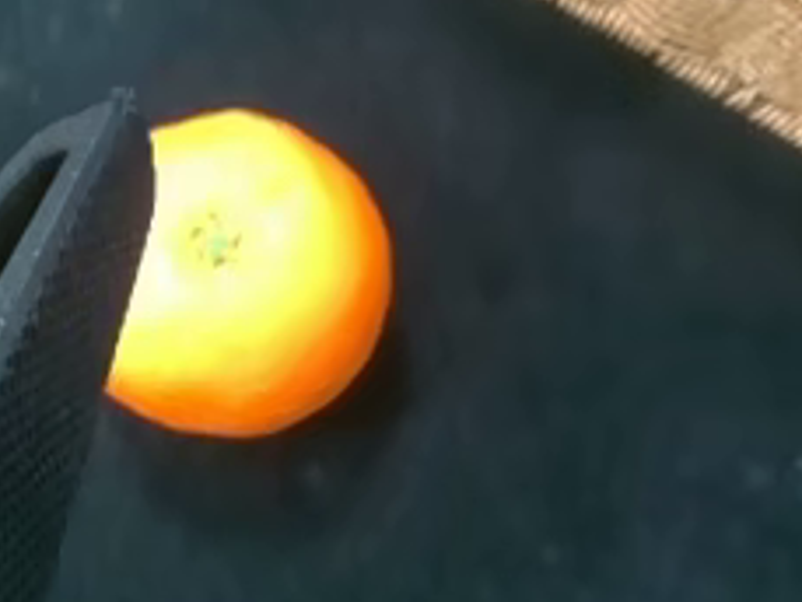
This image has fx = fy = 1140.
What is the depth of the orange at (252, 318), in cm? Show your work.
Real size ≈ 7.0 cm
Edges: (231, 436), (288, 122)
Size in pixels = √((288 − 231)² + (436 − 122)²) = 319 px
Distance = focal length × real size ÷ size in pixels = 1140 × 7.0 ÷ 319 = 25.0 cm
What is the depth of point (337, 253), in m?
0.250
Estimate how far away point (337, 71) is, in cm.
31.4
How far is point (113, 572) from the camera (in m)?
0.267
